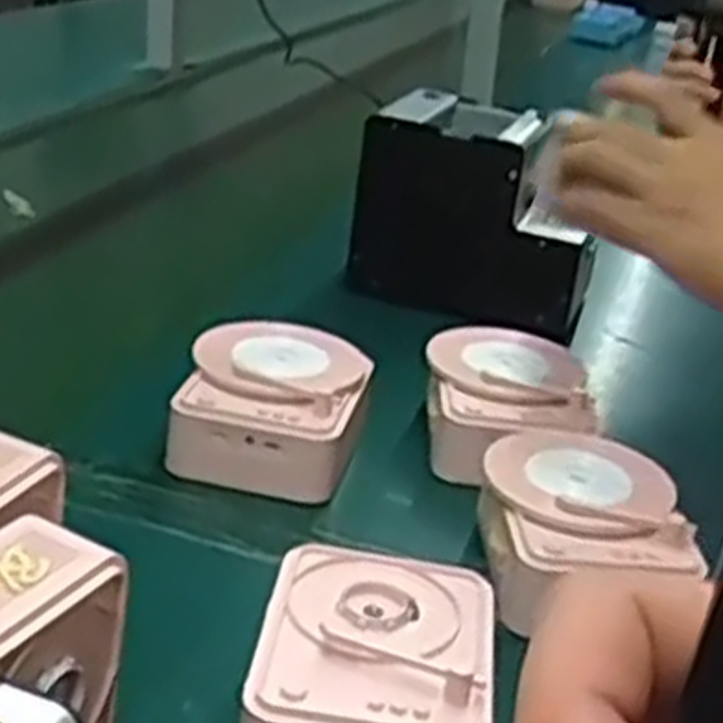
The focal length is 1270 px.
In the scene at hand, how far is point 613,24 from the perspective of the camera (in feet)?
8.314

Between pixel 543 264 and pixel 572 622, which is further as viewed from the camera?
pixel 543 264

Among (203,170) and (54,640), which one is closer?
(54,640)

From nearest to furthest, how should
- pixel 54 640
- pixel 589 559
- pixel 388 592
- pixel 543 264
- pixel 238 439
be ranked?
pixel 54 640 → pixel 388 592 → pixel 589 559 → pixel 238 439 → pixel 543 264

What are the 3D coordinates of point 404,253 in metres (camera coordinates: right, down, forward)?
(0.034, -0.085, 1.009)

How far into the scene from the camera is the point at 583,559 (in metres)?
0.616

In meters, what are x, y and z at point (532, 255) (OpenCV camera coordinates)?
(0.132, -0.082, 0.979)

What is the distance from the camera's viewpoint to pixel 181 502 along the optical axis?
692 mm

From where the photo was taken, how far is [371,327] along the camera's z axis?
105.5 cm

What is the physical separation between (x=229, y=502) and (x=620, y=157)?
0.280 m

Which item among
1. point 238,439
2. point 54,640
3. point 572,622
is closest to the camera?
point 572,622

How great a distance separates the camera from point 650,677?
7.19 inches

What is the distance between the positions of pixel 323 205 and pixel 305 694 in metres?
1.308

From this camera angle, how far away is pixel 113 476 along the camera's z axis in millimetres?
695

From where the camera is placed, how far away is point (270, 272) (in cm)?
180.0

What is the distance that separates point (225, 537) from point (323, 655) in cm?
16.7

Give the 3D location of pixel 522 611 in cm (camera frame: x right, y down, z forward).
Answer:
(7.8, 12.0, 61.0)

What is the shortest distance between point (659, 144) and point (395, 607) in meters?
0.275

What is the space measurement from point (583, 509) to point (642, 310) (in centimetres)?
39.5

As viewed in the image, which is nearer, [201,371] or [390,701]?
[390,701]

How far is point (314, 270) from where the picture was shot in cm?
182.5

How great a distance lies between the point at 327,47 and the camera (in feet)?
7.816

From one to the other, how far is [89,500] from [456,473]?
8.30 inches
